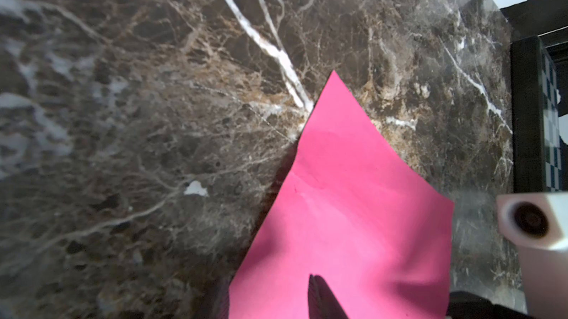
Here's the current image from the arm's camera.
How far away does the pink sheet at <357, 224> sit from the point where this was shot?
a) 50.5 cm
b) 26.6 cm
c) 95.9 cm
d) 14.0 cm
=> d)
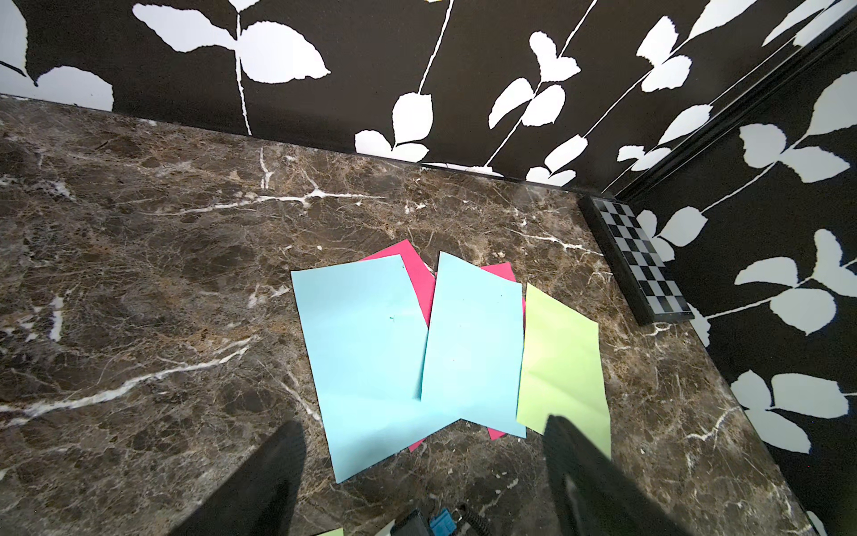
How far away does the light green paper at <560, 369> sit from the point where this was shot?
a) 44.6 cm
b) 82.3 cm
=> a)
